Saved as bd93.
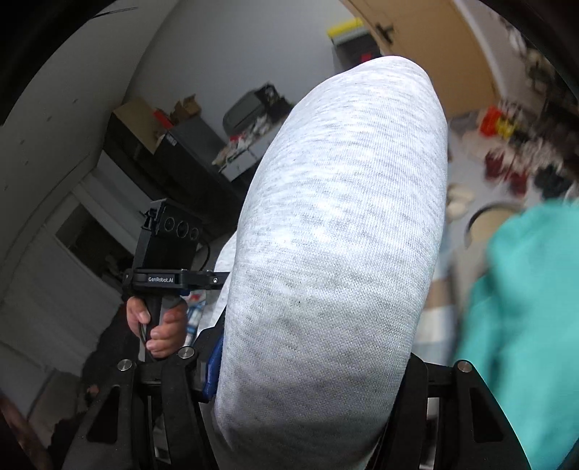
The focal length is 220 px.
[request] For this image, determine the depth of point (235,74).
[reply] 166 cm
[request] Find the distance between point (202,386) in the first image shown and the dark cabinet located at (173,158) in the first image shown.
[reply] 260 cm
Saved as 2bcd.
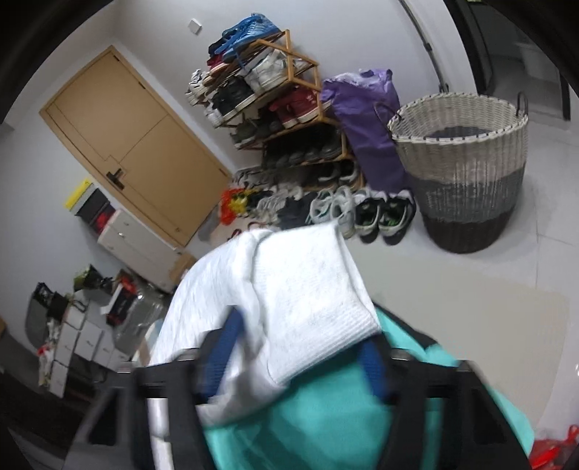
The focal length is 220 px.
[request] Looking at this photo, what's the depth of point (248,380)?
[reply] 9 cm
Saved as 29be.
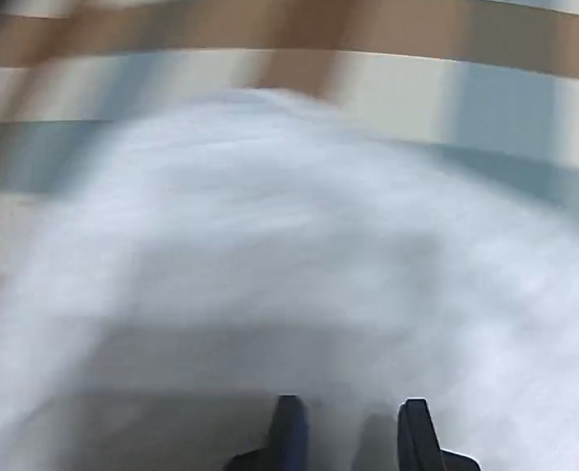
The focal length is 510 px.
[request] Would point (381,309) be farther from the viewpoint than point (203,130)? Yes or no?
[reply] no
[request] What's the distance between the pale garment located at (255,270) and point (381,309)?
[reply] 6 cm
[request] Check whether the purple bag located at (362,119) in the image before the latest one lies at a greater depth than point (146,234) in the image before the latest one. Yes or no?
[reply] no
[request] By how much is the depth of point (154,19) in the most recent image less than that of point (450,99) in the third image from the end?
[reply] 87 cm
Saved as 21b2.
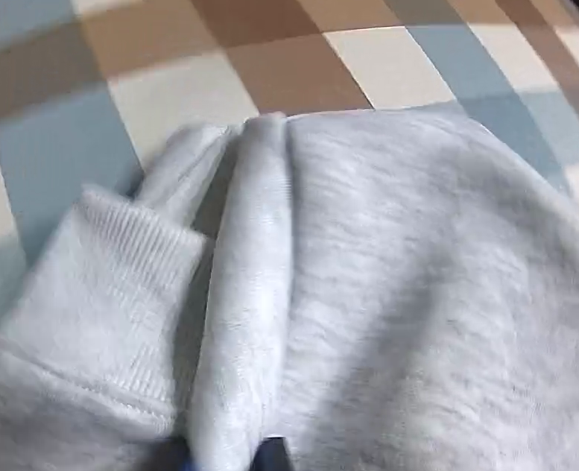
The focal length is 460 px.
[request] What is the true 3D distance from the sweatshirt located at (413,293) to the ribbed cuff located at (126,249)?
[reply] 8 cm
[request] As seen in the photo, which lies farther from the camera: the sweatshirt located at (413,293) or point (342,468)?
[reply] the sweatshirt located at (413,293)
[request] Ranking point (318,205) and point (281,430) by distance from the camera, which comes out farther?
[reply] point (318,205)
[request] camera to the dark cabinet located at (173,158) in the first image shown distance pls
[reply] 206 cm
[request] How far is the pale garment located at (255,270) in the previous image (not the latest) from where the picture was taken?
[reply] 24 cm
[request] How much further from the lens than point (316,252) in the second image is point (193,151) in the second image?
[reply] 185 cm
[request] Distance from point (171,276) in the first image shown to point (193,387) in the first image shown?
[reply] 19 cm
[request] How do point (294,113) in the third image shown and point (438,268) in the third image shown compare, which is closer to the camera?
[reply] point (438,268) in the third image shown
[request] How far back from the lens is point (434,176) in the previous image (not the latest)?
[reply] 24 cm
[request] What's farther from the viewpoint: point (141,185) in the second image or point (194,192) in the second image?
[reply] point (194,192) in the second image
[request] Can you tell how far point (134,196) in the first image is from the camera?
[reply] 275 cm
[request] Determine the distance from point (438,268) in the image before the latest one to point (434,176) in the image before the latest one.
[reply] 5 cm
